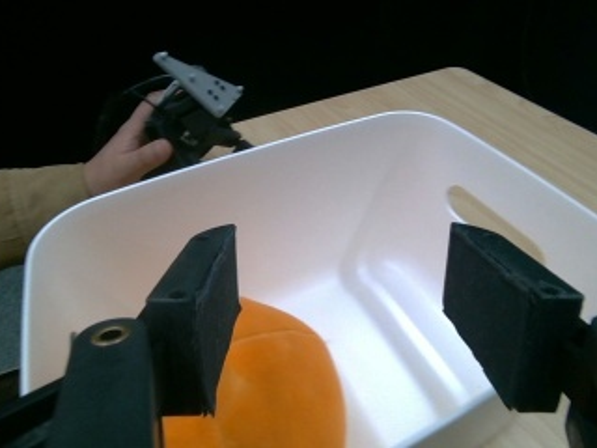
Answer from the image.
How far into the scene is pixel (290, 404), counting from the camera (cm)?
18.2
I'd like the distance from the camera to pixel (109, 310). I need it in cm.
26.0
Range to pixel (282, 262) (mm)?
323
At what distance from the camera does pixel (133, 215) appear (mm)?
238
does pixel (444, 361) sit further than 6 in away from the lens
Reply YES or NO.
YES
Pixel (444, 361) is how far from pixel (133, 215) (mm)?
243
